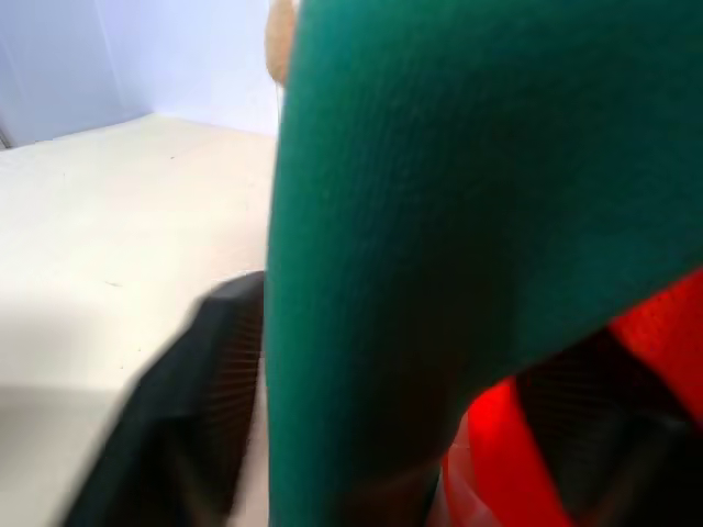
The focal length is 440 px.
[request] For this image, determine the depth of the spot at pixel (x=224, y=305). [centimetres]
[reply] approximately 7.4 centimetres
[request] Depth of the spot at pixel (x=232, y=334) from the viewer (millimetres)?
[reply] approximately 69 millimetres
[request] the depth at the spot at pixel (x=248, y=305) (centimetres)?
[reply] approximately 7.5 centimetres
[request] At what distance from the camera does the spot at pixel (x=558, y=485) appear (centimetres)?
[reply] approximately 7.7 centimetres
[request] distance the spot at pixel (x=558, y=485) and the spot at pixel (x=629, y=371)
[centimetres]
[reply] approximately 2.6 centimetres
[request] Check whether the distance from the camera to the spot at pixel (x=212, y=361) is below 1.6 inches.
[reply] no
